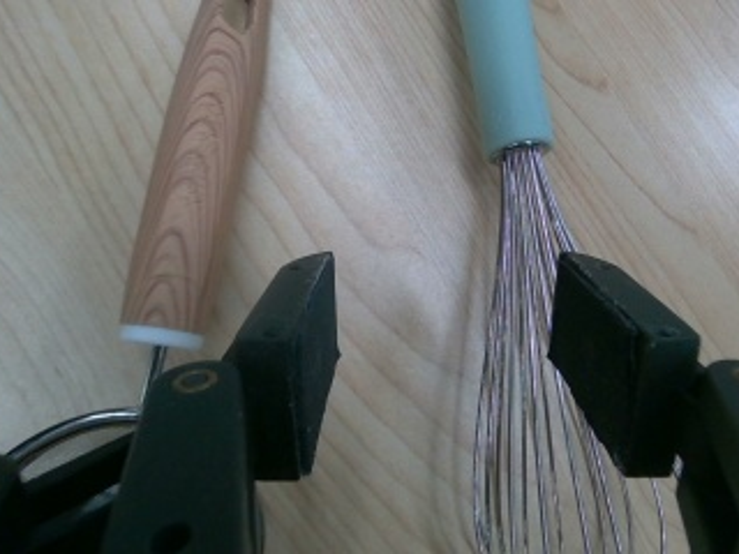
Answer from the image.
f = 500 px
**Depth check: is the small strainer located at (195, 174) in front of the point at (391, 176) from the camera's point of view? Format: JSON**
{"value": true}

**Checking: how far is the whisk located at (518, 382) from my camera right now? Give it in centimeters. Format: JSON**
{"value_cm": 17}

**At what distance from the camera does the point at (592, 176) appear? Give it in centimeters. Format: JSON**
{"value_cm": 18}

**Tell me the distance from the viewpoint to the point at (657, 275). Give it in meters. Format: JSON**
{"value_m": 0.18}

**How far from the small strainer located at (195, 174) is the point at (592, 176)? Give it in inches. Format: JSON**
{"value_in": 5}

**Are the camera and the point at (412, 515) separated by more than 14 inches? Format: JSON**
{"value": false}

